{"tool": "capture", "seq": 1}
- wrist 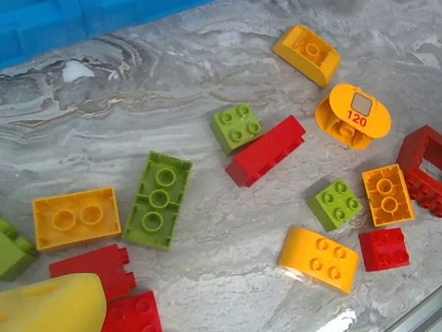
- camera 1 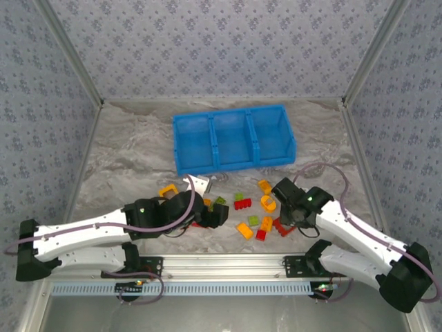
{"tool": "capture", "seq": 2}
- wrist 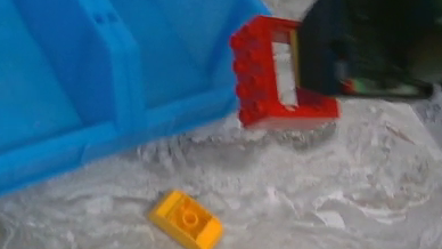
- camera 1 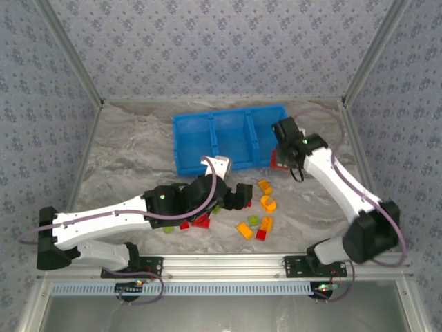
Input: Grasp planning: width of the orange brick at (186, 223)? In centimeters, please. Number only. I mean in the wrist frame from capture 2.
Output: 3.7
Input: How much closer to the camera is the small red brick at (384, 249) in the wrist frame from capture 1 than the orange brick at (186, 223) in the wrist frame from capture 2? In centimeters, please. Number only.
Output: 8.3
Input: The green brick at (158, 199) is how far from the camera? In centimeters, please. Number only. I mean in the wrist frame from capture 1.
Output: 26.2
